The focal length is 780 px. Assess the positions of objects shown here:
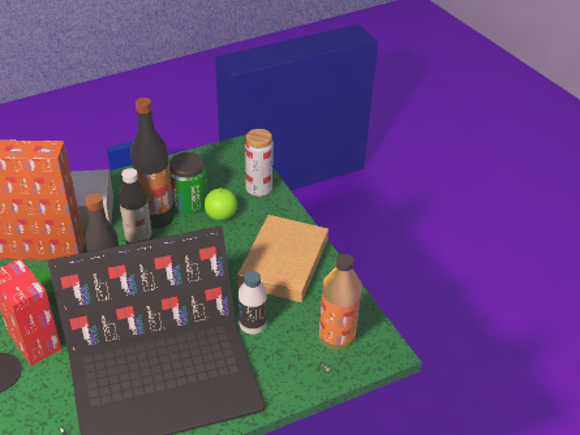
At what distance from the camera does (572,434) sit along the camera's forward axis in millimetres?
2398

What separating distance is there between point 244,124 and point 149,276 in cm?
155.9

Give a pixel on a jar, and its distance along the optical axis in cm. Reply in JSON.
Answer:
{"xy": [258, 162], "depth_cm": 169.4}

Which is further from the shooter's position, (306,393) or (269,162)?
(269,162)

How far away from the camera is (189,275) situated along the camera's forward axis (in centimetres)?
141.8

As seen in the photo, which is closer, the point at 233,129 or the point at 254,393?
the point at 254,393

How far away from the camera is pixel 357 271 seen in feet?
9.473

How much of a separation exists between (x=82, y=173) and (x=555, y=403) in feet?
5.450

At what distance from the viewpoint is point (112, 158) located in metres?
2.895

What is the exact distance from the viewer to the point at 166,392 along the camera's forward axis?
1.348 metres

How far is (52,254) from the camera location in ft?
5.204

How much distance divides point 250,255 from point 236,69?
132.7 cm

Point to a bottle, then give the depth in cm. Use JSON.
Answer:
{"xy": [340, 305], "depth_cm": 136.2}

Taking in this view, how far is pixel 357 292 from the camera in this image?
1.359 m

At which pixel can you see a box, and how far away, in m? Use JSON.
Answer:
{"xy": [20, 198], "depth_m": 1.485}

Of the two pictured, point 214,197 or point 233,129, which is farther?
point 233,129

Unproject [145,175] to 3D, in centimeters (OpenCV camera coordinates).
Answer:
(-29.6, -8.7, 157.9)

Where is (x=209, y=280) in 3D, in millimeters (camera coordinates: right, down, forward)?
(-150, 117, 1434)

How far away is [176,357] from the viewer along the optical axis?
55.28 inches

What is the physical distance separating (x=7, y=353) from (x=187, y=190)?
1.635ft
